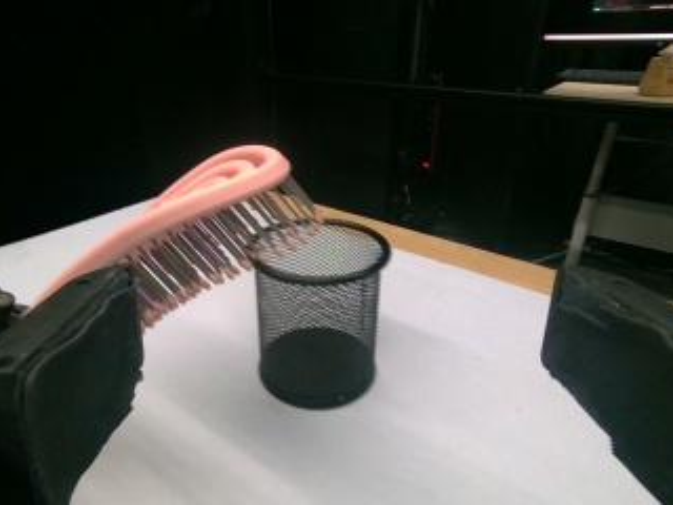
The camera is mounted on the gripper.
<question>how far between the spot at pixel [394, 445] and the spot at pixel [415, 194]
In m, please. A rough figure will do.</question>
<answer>roughly 1.78 metres</answer>
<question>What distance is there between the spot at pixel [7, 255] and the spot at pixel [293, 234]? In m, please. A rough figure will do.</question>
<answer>roughly 0.45 metres</answer>
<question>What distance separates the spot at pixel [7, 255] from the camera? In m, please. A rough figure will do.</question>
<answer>roughly 0.46 metres</answer>
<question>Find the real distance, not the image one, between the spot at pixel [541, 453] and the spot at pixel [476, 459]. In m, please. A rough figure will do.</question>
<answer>roughly 0.04 metres</answer>
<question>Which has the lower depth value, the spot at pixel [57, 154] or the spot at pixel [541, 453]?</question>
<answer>the spot at pixel [541, 453]</answer>
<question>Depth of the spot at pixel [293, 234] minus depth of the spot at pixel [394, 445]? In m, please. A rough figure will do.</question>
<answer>roughly -0.11 metres</answer>
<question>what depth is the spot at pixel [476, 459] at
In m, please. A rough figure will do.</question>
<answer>roughly 0.27 metres</answer>
